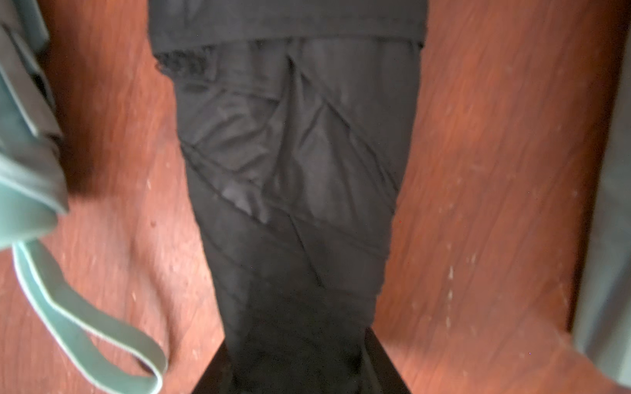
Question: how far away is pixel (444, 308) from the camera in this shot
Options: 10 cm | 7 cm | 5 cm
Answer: 10 cm

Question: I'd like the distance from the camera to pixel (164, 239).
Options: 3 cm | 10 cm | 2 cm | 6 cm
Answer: 10 cm

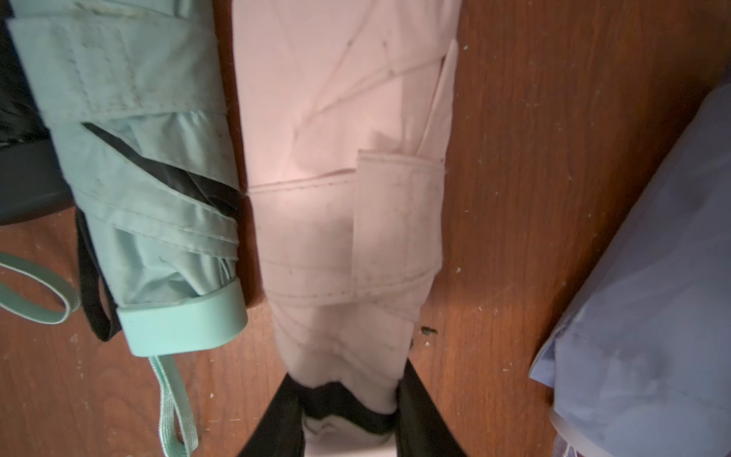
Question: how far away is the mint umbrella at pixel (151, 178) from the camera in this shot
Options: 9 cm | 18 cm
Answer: 9 cm

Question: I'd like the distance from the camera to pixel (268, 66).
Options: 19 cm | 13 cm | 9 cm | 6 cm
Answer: 6 cm

